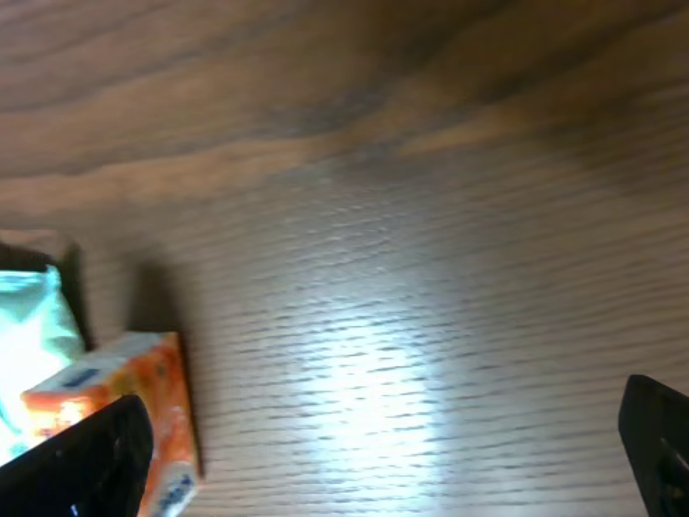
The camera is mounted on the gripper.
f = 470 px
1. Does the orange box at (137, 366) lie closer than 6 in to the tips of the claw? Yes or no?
yes
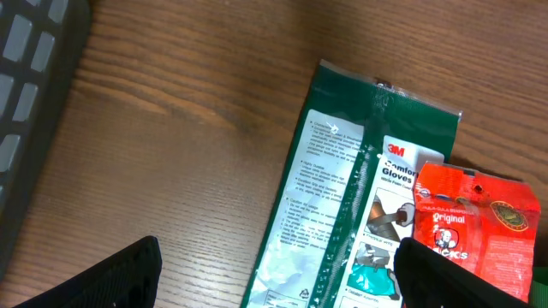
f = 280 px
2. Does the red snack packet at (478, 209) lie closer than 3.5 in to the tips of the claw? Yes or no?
no
